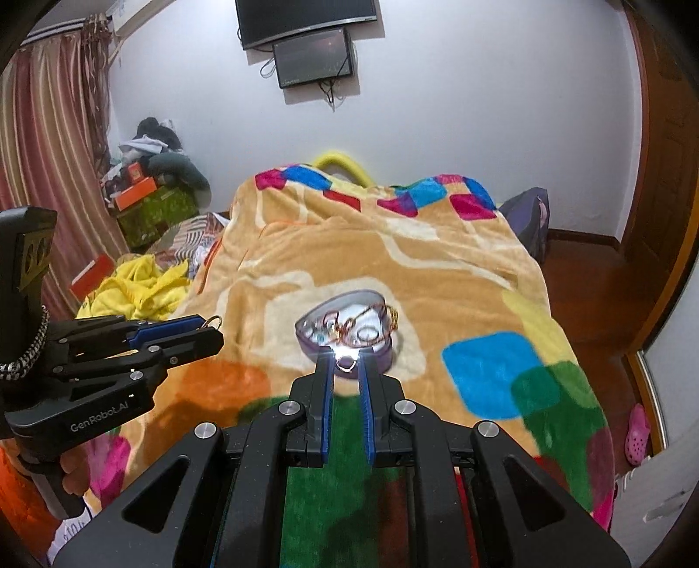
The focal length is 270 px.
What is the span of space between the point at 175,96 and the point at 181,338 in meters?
1.96

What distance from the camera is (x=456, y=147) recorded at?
1.21 meters

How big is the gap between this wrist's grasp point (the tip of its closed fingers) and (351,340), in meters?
0.14

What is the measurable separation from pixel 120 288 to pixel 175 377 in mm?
522

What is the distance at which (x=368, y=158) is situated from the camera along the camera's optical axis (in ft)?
4.46

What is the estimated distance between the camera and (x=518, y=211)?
1.14 metres

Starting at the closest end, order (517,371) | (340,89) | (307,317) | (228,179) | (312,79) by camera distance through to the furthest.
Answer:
(517,371) → (307,317) → (312,79) → (340,89) → (228,179)

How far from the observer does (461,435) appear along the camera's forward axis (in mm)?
69

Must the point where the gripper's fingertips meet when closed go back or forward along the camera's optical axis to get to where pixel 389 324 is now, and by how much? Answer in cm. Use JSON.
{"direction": "forward", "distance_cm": 13.2}

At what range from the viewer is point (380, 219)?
652 mm

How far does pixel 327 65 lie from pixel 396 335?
135.0 cm

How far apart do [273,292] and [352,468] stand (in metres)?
0.26

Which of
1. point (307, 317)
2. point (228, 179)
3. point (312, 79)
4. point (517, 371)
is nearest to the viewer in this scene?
point (517, 371)

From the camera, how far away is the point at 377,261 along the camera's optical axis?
14.50 inches

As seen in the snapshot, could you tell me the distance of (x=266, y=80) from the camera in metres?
1.13

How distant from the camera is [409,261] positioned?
0.37 m

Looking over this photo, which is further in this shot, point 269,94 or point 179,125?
point 179,125

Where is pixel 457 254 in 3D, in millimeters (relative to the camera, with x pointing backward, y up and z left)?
(-513, 70, -239)

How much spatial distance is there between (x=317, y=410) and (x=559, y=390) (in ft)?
0.82

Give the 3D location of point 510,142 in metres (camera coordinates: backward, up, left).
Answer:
(-1.098, 0.799, -0.924)

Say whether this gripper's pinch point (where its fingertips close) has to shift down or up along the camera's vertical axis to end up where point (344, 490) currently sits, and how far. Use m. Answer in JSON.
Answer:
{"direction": "down", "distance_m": 0.109}

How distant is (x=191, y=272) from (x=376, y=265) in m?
0.58

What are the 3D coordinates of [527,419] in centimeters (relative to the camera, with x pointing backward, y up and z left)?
(-16.7, -11.0, -15.7)

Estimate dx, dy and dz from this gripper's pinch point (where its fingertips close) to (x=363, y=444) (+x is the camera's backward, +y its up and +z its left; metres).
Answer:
(-0.055, -0.084, -0.016)

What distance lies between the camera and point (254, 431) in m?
0.07

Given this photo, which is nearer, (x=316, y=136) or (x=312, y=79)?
(x=312, y=79)

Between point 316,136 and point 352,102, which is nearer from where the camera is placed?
point 352,102
